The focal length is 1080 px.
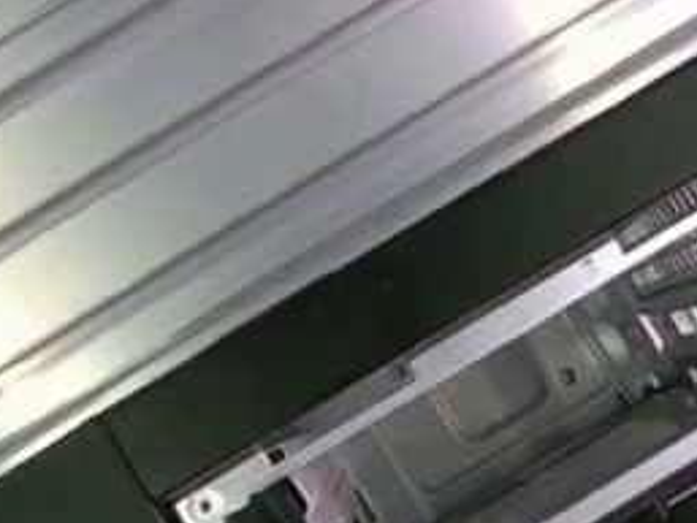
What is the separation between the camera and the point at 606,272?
7.85 inches

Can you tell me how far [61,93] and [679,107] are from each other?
0.806ft

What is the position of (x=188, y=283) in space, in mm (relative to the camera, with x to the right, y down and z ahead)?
(-54, 8, 372)

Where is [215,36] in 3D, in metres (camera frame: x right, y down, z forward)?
(-0.045, -0.076, 0.382)

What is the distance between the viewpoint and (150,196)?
1.234 feet

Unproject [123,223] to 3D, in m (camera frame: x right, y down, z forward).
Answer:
(-0.076, -0.012, 0.375)

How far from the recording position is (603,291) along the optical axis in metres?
0.363

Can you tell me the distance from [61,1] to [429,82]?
12.9cm

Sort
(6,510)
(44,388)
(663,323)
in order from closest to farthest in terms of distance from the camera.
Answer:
(6,510), (663,323), (44,388)

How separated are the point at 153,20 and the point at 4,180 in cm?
7.5

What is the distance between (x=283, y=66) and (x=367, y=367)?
8.22 inches

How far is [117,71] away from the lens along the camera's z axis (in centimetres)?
38.2

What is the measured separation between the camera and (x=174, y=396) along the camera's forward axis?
19.2cm

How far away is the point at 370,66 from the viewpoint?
0.378m

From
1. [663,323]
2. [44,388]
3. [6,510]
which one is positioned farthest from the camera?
[44,388]

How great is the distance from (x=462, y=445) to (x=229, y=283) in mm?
97

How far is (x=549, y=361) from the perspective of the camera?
36.1 centimetres

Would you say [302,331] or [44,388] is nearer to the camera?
[302,331]

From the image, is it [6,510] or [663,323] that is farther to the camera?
[663,323]

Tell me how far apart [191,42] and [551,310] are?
0.727 ft

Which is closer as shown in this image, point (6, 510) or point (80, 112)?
point (6, 510)

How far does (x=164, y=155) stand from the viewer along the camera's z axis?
14.96 inches

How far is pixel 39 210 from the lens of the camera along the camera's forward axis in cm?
37.7
